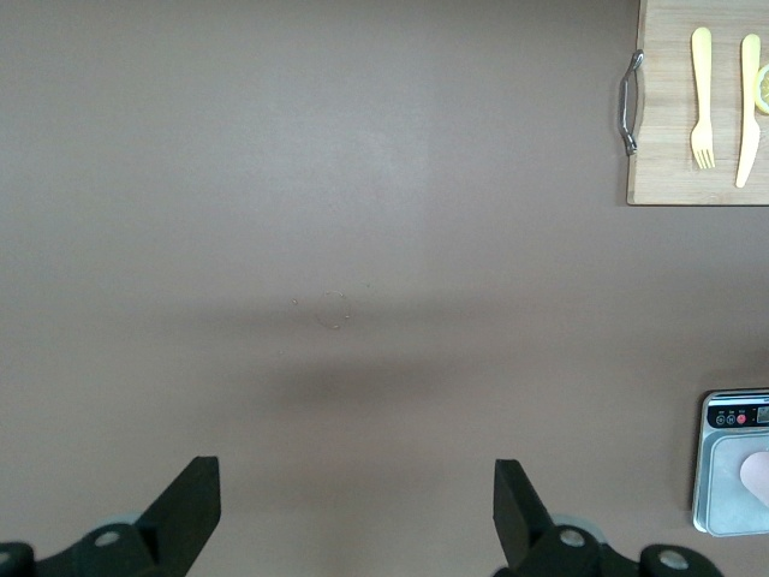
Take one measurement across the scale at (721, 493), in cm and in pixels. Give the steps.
Actual span ≈ 20.1 cm
Edge pixels: (730, 391), (730, 536)
Apparent span = 536 - 391 = 145 px
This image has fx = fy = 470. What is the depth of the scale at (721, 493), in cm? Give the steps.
Distance = focal length · actual span / apparent span = 470 · 20.1 / 145 = 65.2 cm
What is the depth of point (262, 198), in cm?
54.0
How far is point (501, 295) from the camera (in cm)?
58.2
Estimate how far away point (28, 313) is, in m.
0.538
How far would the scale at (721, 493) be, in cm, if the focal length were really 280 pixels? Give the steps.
Distance = focal length · actual span / apparent span = 280 · 20.1 / 145 = 38.8 cm
